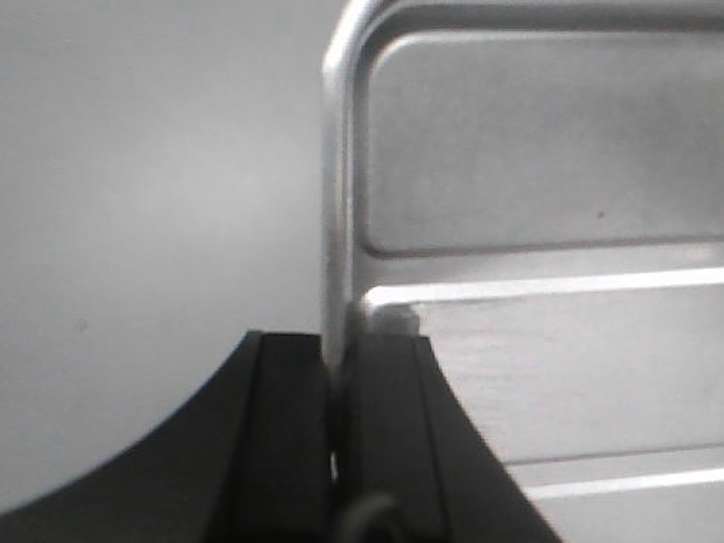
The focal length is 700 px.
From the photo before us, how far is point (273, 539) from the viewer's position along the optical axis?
0.08m

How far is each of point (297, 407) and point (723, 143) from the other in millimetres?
120

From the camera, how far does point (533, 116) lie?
5.95 inches

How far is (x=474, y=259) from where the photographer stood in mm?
160

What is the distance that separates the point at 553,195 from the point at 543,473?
0.230 ft

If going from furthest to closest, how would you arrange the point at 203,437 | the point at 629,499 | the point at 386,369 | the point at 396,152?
1. the point at 629,499
2. the point at 396,152
3. the point at 386,369
4. the point at 203,437

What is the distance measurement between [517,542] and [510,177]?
0.314 feet

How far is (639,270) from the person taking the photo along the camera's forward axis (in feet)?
0.57

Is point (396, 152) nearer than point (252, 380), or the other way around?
point (252, 380)

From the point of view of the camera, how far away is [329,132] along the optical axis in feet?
0.42

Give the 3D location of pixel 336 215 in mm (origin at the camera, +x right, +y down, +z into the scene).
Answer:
(-5, -11, 131)

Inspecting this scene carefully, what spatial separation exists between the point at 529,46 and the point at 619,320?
71 millimetres

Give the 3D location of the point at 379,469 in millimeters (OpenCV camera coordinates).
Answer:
(2, 23, 84)

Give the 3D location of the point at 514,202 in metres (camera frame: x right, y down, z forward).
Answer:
(0.034, -0.015, 0.157)

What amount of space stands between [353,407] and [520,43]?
8.8 cm

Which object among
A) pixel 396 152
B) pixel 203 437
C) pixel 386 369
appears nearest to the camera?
pixel 203 437

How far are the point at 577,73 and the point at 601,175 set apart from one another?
24mm

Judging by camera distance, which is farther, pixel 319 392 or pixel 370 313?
pixel 370 313

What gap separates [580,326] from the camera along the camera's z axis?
0.17m

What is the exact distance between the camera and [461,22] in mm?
139

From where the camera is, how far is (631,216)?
16.7 centimetres

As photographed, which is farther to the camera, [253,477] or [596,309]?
[596,309]

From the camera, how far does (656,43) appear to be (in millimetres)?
153
